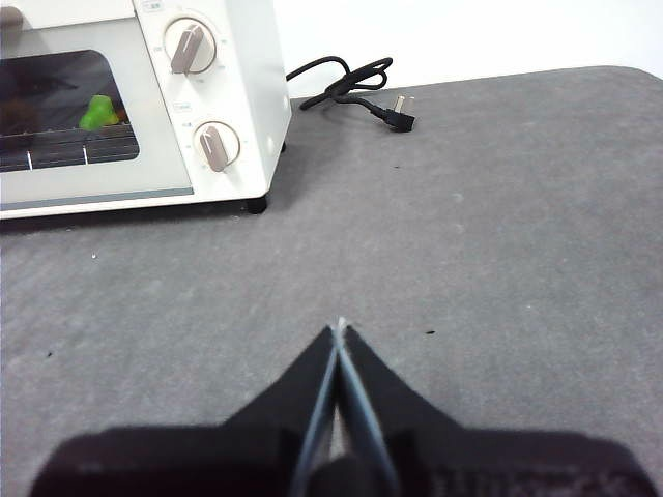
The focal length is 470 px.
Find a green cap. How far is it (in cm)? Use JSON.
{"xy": [99, 113], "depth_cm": 37.7}
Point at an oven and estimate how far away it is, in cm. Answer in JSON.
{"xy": [233, 93], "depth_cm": 35.3}
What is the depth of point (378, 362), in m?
0.105
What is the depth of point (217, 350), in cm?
29.3
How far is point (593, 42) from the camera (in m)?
0.680
